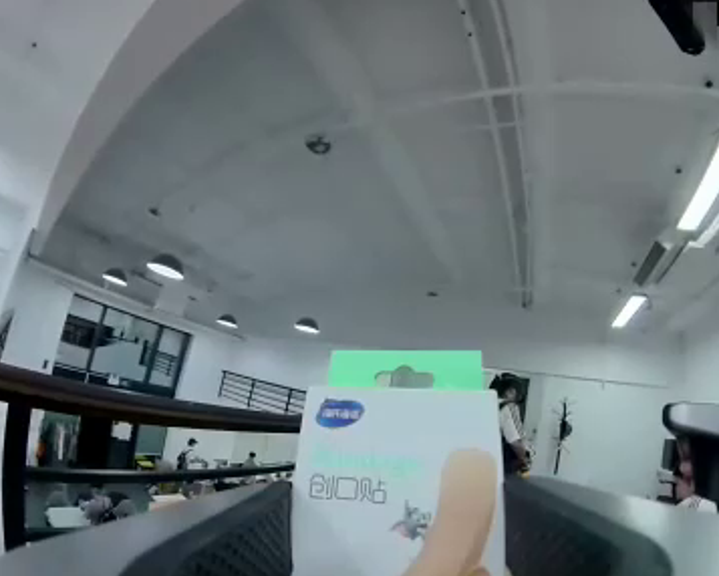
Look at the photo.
| foreground pick, pixel (182, 236) vs pixel (534, 440) | pixel (534, 440) |
| pixel (468, 282) range from camera (meters) | 5.4 |
| dist pixel (478, 152) to pixel (182, 236) (meters) | 5.4 |
| pixel (478, 152) distance to camera (meters) | 2.8 |
| pixel (621, 355) camera depth (meters) | 4.1 |
| pixel (560, 107) depth (from camera) (meters) | 2.0 |
| measured depth of pixel (367, 268) (meters) | 5.7 |
